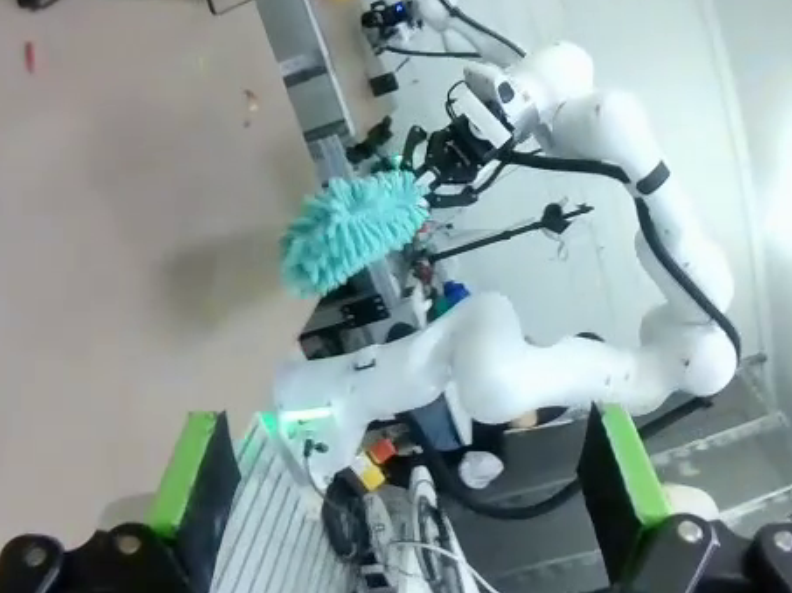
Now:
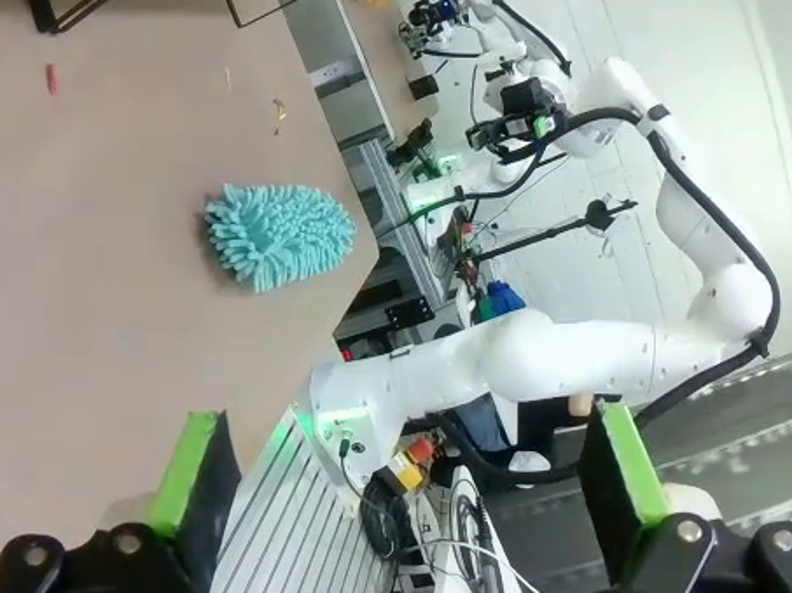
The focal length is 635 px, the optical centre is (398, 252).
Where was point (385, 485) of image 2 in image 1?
[346, 485]
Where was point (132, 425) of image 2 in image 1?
[109, 427]
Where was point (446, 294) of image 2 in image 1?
[402, 293]
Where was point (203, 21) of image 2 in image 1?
[179, 6]
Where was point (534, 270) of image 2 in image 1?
[488, 271]
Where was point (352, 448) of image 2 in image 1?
[315, 448]
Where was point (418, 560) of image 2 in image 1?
[372, 560]
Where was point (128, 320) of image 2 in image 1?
[105, 316]
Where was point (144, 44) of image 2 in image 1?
[123, 27]
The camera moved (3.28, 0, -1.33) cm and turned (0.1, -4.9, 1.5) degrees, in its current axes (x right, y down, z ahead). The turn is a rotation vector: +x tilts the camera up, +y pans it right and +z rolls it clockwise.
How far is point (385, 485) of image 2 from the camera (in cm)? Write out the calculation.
In image 1: (346, 485)
Lens distortion: too large to triangulate
Depth by eye ≈ 105.4 cm
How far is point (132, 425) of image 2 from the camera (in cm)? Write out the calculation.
In image 1: (109, 427)
Lens distortion: too large to triangulate
Depth by eye ≈ 42.2 cm
